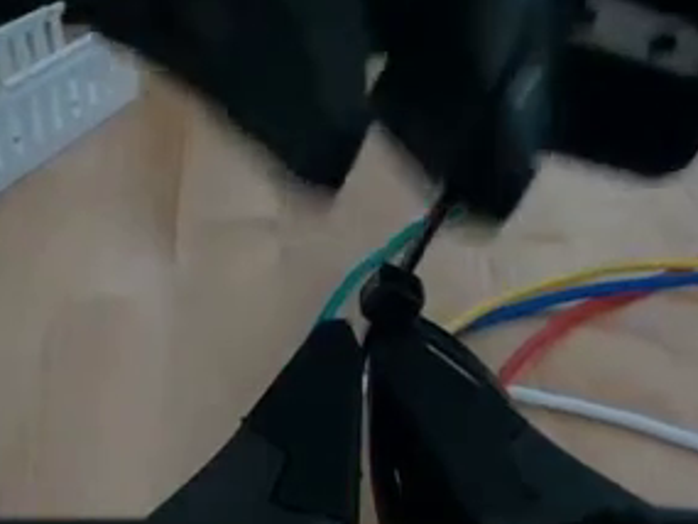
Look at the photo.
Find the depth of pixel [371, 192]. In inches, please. 14.9 inches
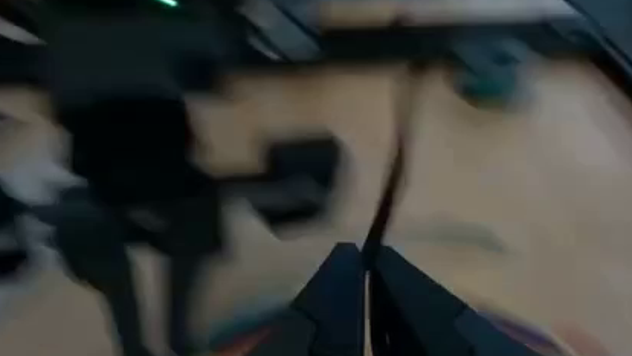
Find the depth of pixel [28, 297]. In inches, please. 11.9 inches
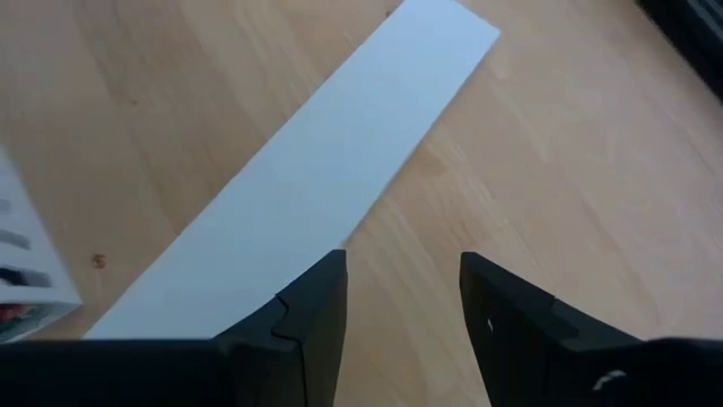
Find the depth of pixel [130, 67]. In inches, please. 6.5 inches
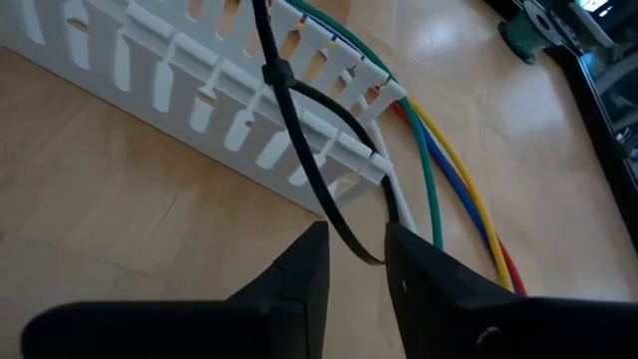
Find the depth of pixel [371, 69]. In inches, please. 6.2 inches
